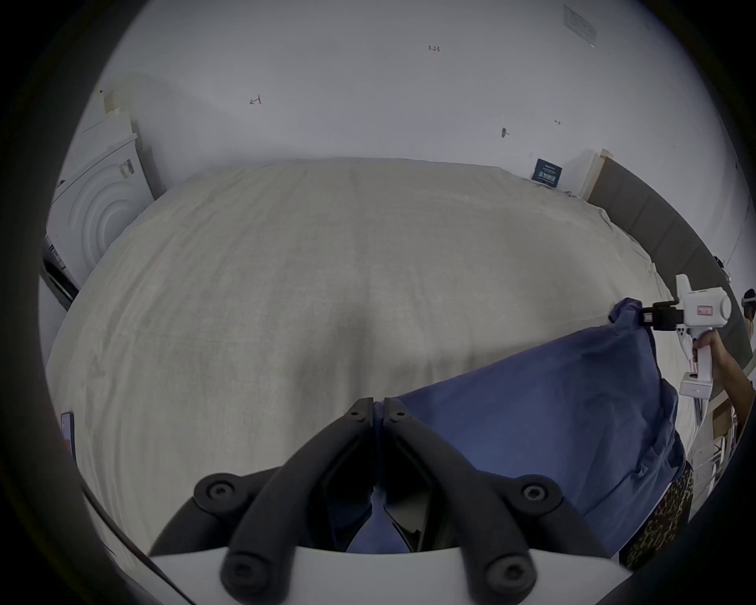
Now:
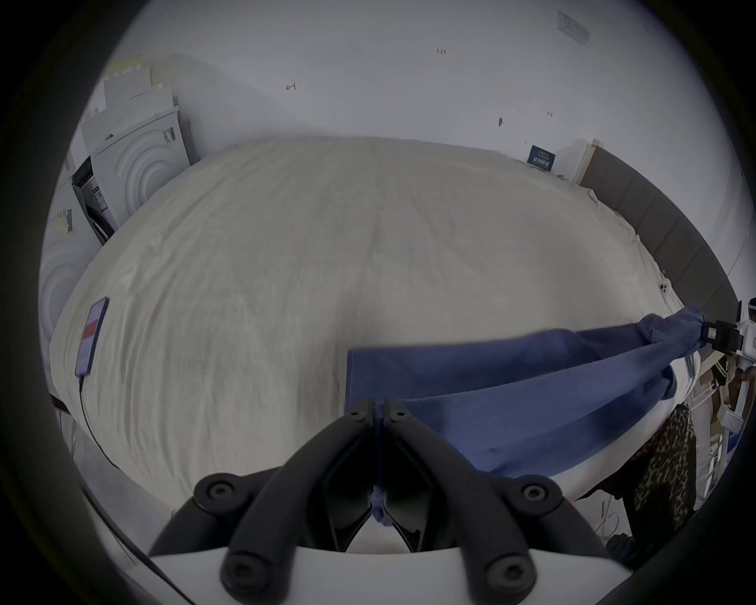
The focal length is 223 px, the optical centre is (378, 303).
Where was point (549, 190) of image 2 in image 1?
[568, 224]
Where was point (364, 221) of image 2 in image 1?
[336, 359]
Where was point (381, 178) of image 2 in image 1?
[362, 245]
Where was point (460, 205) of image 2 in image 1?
[478, 291]
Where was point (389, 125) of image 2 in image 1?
[374, 142]
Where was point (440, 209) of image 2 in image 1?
[451, 309]
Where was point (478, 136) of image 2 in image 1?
[479, 151]
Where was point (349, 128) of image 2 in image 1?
[327, 148]
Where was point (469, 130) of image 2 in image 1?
[468, 145]
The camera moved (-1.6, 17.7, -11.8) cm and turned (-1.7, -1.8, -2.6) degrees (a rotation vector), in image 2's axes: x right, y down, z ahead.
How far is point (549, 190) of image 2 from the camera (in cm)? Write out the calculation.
Same point in image 1: (568, 224)
Lens distortion: too large to triangulate
Depth by eye ≈ 57.3 cm
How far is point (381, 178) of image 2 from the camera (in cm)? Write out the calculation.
Same point in image 1: (362, 245)
Lens distortion: too large to triangulate
Depth by eye ≈ 44.5 cm
